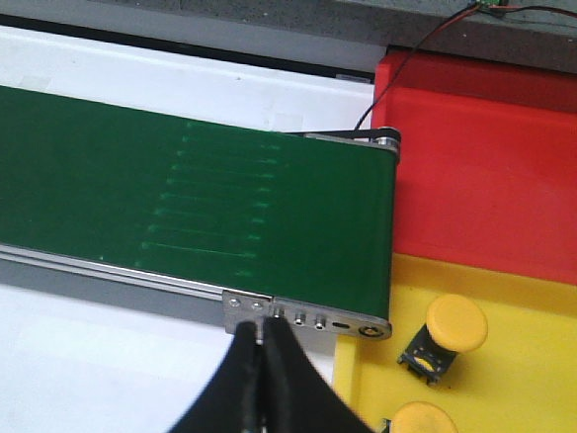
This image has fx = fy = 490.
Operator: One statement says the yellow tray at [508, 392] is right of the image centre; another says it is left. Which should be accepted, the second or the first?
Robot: the first
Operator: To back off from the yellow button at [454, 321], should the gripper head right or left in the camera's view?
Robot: left
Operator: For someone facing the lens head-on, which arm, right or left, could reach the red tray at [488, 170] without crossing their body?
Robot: left
